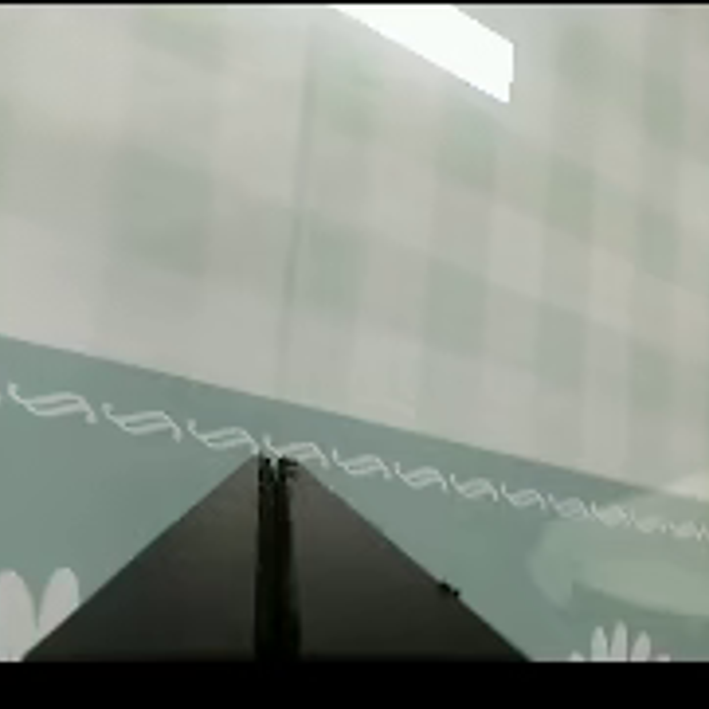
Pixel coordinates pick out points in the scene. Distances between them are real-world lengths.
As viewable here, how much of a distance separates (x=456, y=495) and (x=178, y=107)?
0.208 meters

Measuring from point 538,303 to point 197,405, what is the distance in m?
0.205

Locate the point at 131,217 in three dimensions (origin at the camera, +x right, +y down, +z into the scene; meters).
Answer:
(-0.080, -0.049, 0.334)

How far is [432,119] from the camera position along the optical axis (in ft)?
1.441

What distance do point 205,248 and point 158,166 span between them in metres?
0.035

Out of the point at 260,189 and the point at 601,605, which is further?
the point at 601,605

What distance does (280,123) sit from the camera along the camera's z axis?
15.05 inches

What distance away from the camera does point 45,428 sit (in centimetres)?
30.7

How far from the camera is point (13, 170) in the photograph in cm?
30.8

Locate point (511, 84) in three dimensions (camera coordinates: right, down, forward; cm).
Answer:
(7.8, -13.6, 47.6)

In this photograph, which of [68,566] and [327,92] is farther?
[327,92]

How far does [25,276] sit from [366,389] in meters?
0.153

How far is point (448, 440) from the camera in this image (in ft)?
1.407

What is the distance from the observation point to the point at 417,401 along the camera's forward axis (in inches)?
16.46

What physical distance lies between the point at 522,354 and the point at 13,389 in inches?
10.00

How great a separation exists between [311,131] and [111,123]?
9.2 cm

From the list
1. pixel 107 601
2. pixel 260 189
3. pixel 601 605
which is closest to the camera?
pixel 107 601

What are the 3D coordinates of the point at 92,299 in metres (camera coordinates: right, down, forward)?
(-0.091, -0.019, 0.322)

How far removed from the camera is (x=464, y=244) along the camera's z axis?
447 mm

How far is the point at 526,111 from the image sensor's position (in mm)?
483

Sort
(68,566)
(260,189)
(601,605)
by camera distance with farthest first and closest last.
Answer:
(601,605) > (260,189) > (68,566)

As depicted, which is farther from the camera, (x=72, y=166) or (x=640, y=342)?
(x=640, y=342)

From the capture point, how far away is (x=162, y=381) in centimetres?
33.7
